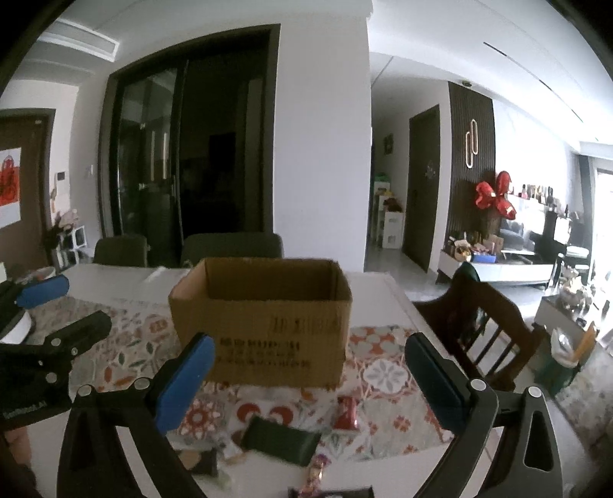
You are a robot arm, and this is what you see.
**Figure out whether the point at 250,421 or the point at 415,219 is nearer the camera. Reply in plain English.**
Between the point at 415,219 and the point at 250,421, the one closer to the camera is the point at 250,421.

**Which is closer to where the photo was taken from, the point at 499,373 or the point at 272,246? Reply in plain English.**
Between the point at 499,373 and the point at 272,246, the one that comes first in depth is the point at 499,373.

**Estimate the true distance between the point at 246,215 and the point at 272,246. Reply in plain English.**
The point at 246,215 and the point at 272,246 are 0.9 m apart.

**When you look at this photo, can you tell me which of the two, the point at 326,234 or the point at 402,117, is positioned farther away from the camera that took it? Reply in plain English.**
Comparing the point at 326,234 with the point at 402,117, the object at greater depth is the point at 402,117.

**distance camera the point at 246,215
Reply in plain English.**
The distance from the camera to the point at 246,215 is 1.6 m.

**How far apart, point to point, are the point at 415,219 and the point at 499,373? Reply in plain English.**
The distance separating the point at 415,219 and the point at 499,373 is roughly 3.1 m.

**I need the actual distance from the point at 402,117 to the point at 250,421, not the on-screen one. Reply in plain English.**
Between the point at 402,117 and the point at 250,421, the distance is 4.2 m.

